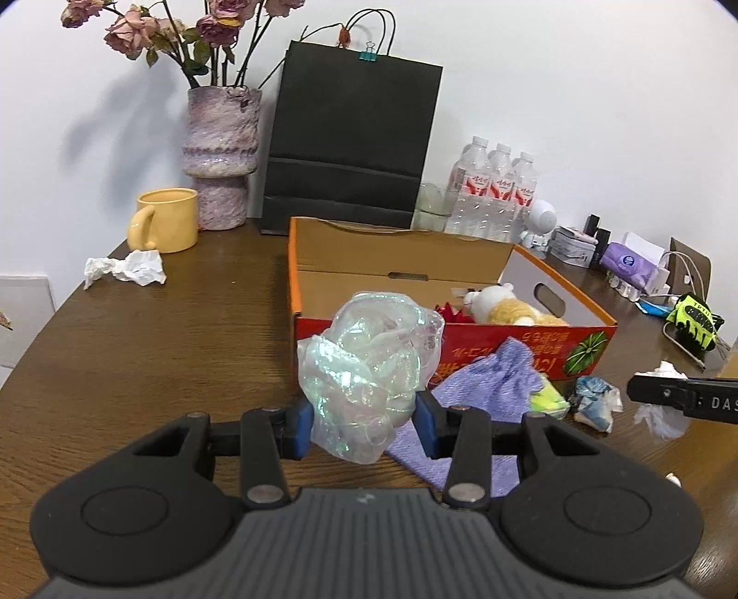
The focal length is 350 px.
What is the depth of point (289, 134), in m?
0.477
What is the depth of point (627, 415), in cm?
28.1
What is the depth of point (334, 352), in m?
0.129
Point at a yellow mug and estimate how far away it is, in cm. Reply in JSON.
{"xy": [165, 221], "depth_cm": 40.3}
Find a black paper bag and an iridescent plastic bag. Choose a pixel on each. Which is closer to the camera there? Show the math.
Black paper bag: pixel (352, 121), depth ≈ 48.7 cm
Iridescent plastic bag: pixel (362, 371), depth ≈ 12.9 cm
Compare the depths: 12.9 < 48.7
Closer to the camera: iridescent plastic bag
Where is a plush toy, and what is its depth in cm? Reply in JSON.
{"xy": [496, 304], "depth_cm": 33.4}
